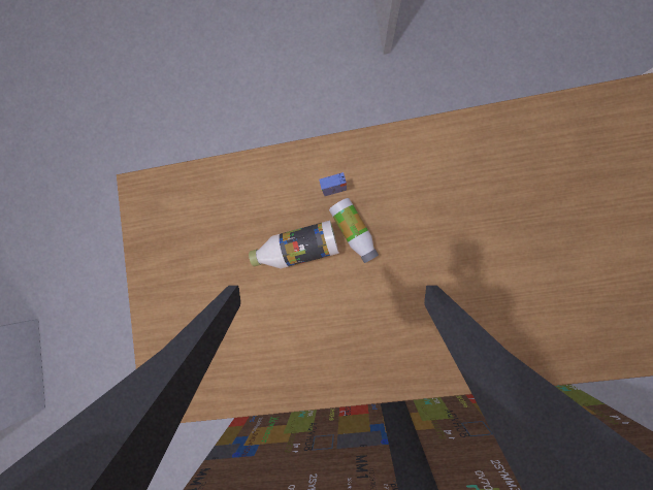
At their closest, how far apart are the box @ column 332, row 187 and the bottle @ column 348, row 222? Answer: Roughly 2.0cm.
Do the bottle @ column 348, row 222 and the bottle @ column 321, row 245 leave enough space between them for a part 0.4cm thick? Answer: Yes.
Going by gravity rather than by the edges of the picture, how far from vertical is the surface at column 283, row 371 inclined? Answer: Roughly 90°.
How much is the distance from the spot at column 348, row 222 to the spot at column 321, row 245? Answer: Roughly 6.3cm.
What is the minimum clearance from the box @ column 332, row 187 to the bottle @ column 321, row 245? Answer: Roughly 5.2cm.
